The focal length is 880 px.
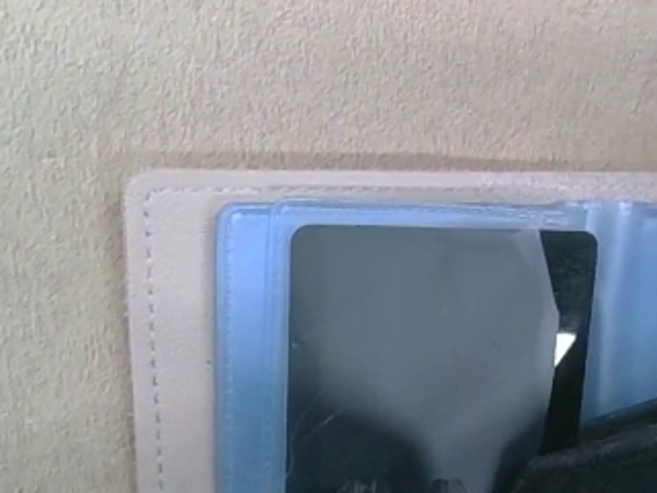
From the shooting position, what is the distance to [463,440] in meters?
0.154

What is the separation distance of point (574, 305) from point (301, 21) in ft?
0.230

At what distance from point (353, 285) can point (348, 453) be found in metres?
0.029

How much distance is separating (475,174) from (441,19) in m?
0.028

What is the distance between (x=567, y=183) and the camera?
0.550 feet

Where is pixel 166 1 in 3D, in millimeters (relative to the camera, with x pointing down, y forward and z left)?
(-37, 144, 24)

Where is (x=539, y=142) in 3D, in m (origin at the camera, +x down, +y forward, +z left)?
(-0.020, 0.165, -0.040)

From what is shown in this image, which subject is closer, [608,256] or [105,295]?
[105,295]

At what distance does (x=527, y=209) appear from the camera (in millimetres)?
163

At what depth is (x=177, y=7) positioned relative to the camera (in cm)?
14.4

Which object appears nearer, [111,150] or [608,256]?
[111,150]

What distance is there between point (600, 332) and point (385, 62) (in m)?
0.065

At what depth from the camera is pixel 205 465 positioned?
5.88 inches

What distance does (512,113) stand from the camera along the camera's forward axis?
0.535 feet

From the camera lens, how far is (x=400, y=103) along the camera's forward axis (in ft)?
0.513

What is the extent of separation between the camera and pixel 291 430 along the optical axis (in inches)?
5.87

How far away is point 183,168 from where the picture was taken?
0.479ft

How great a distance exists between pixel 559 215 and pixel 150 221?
0.074 m

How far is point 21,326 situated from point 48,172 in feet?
0.077

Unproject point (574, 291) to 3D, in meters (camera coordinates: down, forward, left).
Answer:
(0.008, 0.163, -0.047)

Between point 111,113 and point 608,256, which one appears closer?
point 111,113
